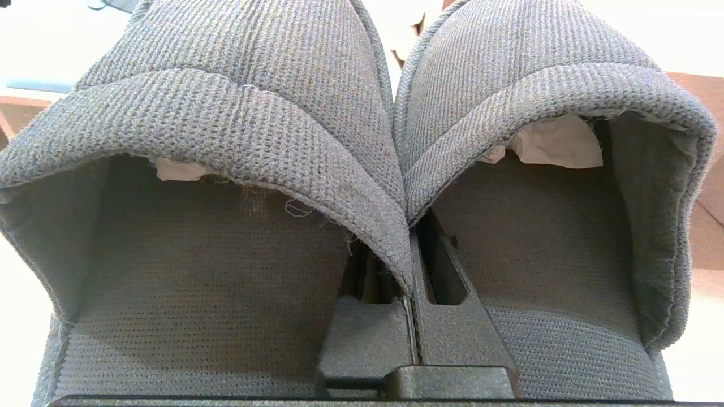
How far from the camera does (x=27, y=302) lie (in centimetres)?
80.4

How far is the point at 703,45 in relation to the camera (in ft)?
1.833

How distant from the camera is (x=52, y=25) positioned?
26.42 inches

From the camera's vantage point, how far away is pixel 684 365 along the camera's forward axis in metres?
0.857

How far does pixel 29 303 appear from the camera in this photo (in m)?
0.802

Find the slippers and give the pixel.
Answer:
[237, 113]

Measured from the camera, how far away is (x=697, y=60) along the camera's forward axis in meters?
0.573
